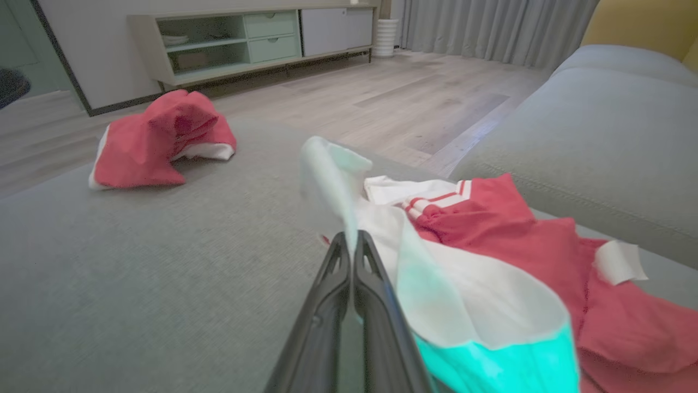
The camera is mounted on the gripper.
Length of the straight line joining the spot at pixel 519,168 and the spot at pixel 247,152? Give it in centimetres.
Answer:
~41.9 centimetres
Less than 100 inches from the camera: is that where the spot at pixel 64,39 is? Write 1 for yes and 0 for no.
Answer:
1
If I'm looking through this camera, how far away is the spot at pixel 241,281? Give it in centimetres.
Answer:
20.1 centimetres from the camera.
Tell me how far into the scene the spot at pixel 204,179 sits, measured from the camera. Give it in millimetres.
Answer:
It's 319 millimetres away.
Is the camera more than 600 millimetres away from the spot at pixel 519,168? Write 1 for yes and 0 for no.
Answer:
0
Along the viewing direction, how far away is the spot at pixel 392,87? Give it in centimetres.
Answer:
Estimated at 204.6 centimetres.
